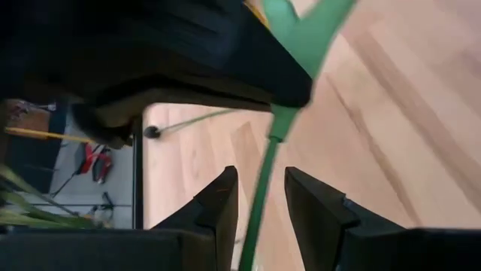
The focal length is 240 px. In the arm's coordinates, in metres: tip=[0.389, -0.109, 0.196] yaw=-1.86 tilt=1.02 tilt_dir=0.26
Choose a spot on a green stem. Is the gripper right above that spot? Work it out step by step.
Green stem: at (272, 143)
Spot straight below the gripper: (380, 223)
Gap right in the picture ≈ 0.019 m (as if seen from straight overhead; perspective puts the point's pixel left of the landing spot)
Gap up in the picture ≈ 0.005 m
Picture right, in the arm's axes = (cos(yaw), sin(yaw)) = (cos(-1.86), sin(-1.86)) = (-0.285, -0.958)
Picture up, in the arm's axes = (-sin(yaw), cos(yaw)) = (0.958, -0.285)
Move = gap right × picture right + gap up × picture up = 0.019 × (-0.285, -0.958) + 0.005 × (0.958, -0.285) = (-0.001, -0.020) m
Target = tip + move = (0.389, -0.109) + (-0.001, -0.020) = (0.388, -0.129) m
Length of the move = √((-0.001)² + (-0.020)²) = 0.02002 m
Lined up (within 0.02 m)? 0.02002 ≥ 0.02, so no
